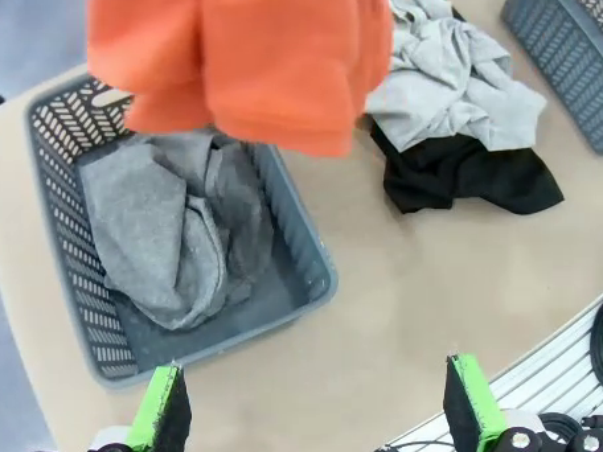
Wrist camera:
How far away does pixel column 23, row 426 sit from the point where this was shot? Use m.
1.21 meters

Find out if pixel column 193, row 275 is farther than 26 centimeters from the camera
yes

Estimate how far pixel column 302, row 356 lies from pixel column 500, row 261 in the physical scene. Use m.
0.26 meters

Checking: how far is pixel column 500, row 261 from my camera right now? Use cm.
55 centimeters

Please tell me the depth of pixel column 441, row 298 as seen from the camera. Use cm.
53 centimeters

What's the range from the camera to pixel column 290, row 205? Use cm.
43 centimeters

